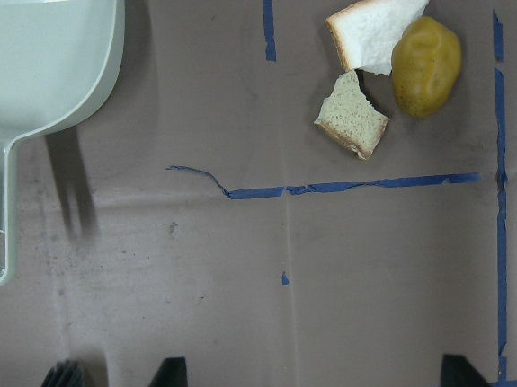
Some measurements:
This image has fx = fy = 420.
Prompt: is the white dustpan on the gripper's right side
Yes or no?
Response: No

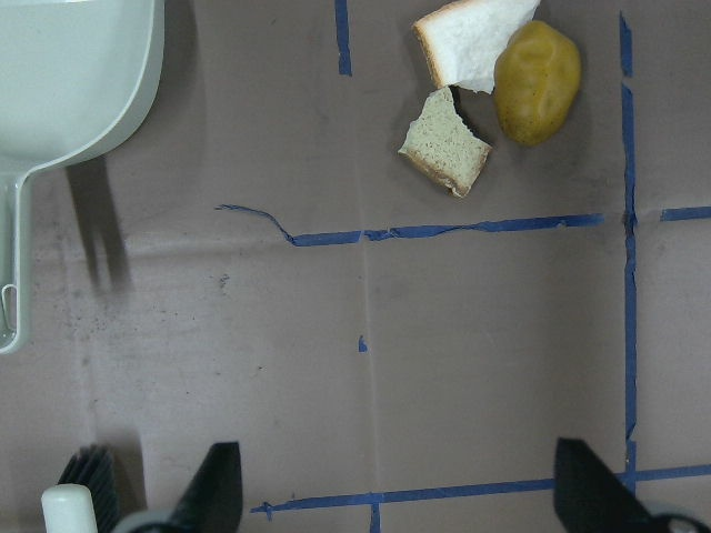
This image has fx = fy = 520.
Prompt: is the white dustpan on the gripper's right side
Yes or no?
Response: No

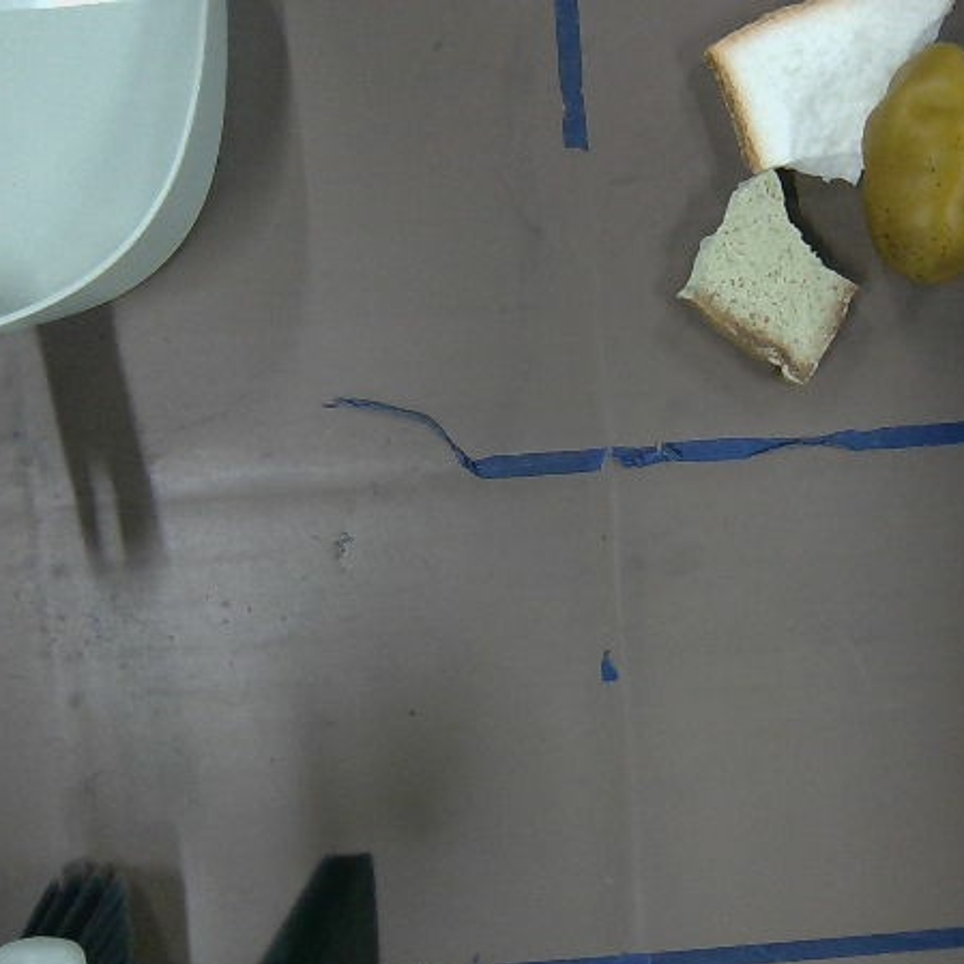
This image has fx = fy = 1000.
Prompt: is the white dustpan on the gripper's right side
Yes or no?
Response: No

